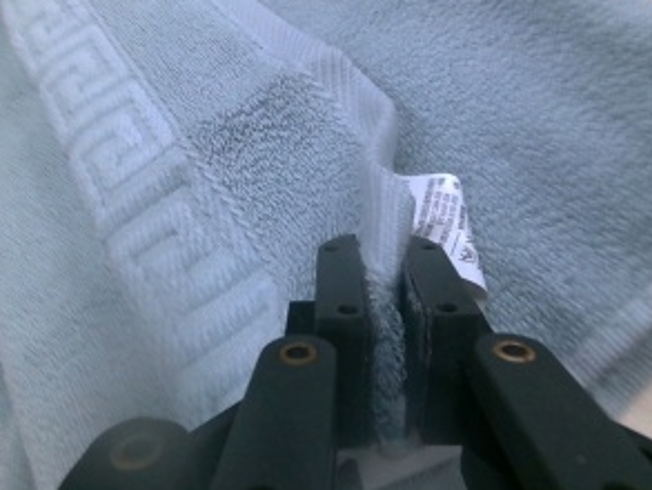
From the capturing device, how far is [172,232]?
13.8 centimetres

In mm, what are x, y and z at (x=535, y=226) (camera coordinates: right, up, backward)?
(53, 5, -122)

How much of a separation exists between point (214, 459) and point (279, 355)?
1.5 cm

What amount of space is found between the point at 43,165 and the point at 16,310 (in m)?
0.068

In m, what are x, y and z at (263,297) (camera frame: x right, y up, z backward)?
(-0.014, -0.012, -0.112)

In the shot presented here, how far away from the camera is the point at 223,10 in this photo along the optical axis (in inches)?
7.73

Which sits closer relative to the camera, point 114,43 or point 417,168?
point 417,168

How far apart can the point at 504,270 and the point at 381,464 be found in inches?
2.07

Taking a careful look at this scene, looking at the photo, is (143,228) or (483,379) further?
(143,228)

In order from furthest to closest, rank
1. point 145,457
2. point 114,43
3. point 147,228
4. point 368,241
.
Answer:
point 114,43 > point 147,228 > point 368,241 > point 145,457

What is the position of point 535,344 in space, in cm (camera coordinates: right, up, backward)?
(3.1, -1.5, -7.0)

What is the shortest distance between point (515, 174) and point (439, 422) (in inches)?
3.27

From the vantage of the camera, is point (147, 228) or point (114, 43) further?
point (114, 43)

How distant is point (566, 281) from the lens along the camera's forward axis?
0.107 m

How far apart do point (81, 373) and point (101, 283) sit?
1.32 inches

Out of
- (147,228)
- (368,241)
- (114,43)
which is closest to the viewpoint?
(368,241)

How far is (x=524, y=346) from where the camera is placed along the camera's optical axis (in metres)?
0.070

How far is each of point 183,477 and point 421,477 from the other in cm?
5.5

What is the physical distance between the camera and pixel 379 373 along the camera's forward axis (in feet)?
0.295

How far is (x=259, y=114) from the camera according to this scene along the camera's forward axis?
0.161m

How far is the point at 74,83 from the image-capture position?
0.184 meters

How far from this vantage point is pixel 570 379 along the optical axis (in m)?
0.062

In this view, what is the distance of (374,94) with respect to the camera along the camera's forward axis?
0.508 feet
